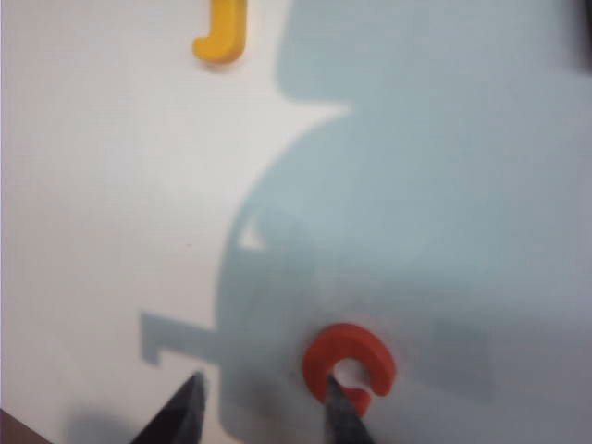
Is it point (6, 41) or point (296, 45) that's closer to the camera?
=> point (296, 45)
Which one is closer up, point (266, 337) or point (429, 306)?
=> point (429, 306)
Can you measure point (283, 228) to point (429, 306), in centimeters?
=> 4.1
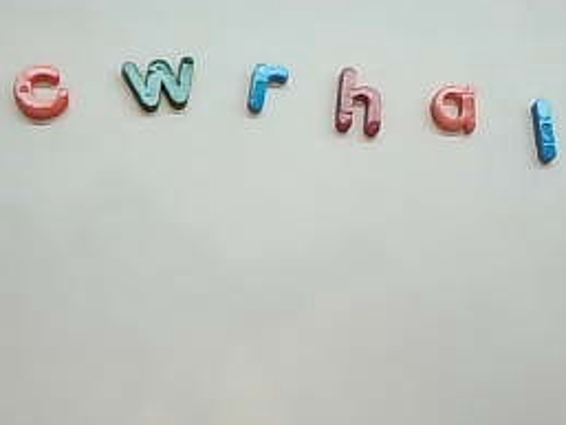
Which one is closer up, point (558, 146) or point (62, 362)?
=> point (62, 362)
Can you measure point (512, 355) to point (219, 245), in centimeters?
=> 13.9
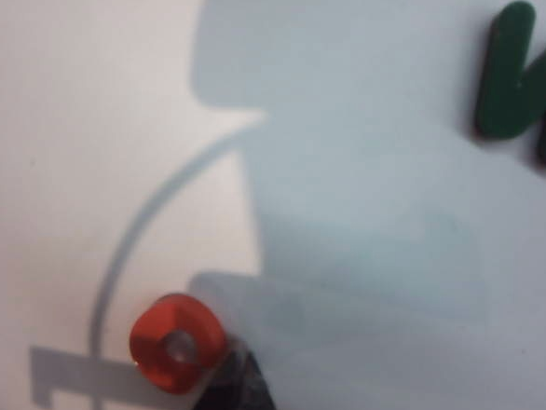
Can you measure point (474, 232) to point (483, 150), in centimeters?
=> 1.7
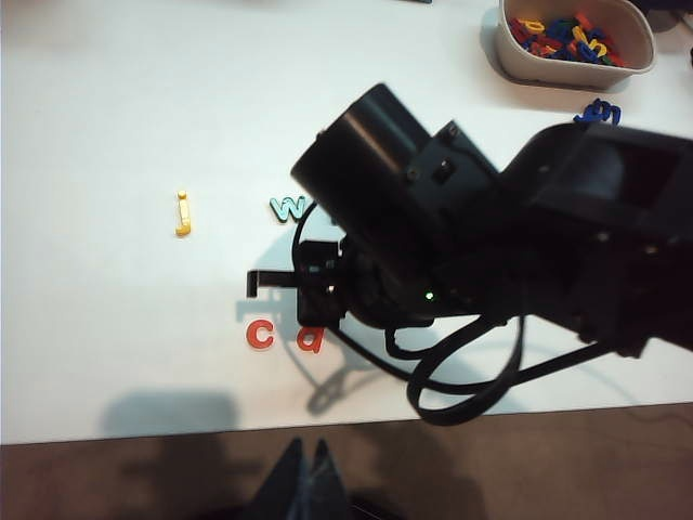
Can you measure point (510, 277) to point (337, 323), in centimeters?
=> 18.5
